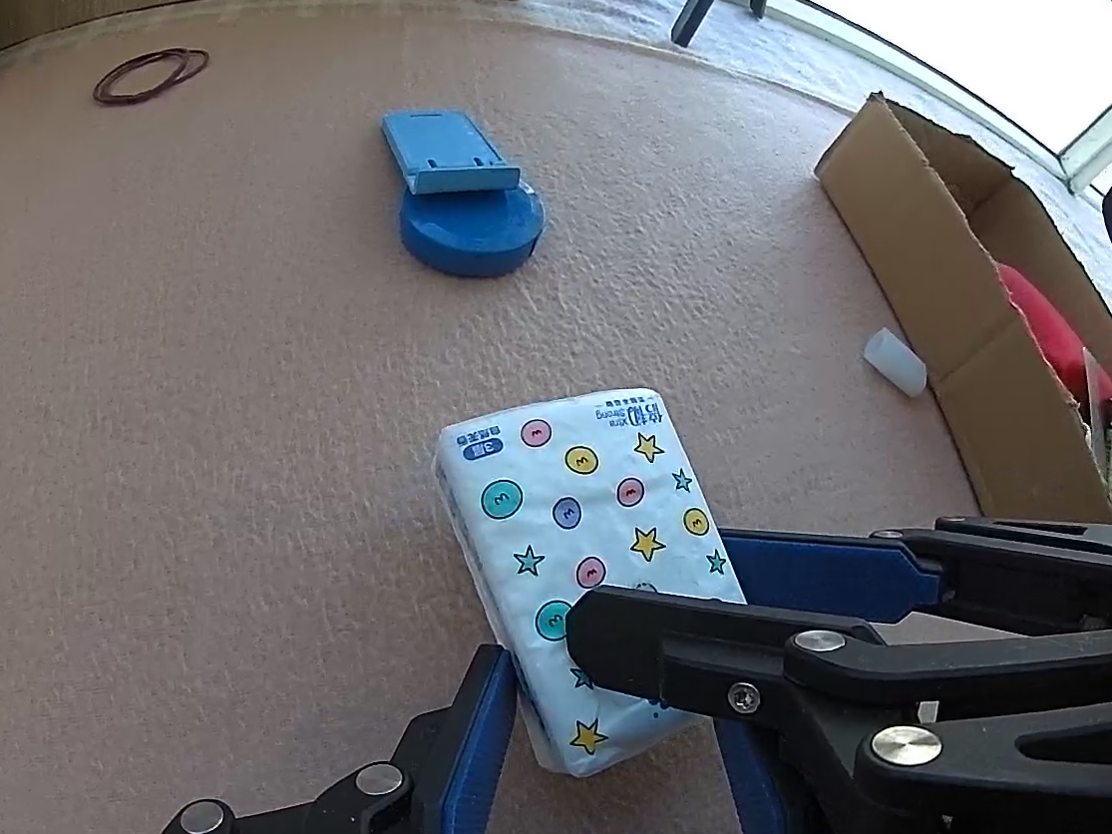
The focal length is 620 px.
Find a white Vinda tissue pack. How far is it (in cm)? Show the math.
Pixel: (580, 549)
Edge pixels: (485, 613), (716, 529)
Size in pixels = √((716 − 485)² + (613 − 529)²) = 246 px
Physical size ≈ 5.2 cm
Depth = focal length × physical size / size in pixels = 620 × 5.2 / 246 = 13.1 cm
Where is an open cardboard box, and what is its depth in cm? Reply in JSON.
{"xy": [959, 299], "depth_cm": 23.3}
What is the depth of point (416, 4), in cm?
26.0
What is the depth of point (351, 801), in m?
0.071
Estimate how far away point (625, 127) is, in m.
0.259
